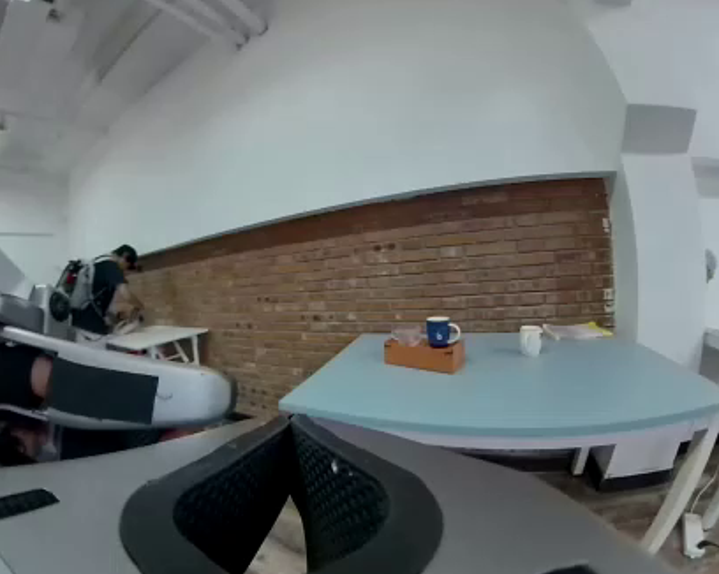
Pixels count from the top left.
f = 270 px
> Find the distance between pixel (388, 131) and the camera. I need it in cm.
117.6 cm
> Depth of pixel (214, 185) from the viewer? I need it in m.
1.503 m
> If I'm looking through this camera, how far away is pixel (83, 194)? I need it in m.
2.248 m
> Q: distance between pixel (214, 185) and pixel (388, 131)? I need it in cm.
112.8 cm
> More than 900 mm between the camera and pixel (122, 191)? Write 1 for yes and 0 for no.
1
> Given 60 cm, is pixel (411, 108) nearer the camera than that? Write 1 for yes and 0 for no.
0
